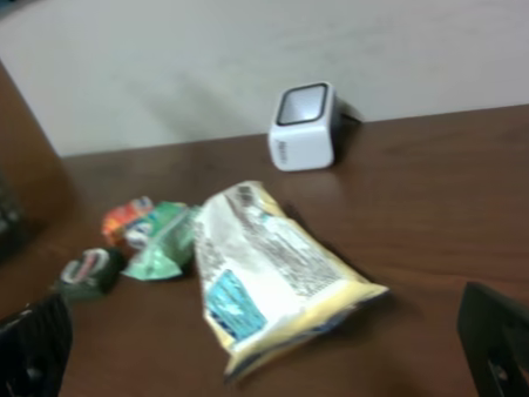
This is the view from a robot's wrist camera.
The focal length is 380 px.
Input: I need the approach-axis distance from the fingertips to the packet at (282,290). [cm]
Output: 14.4 cm
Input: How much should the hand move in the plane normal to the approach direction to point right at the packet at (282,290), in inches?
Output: Right 0.7 in, then down 4.4 in
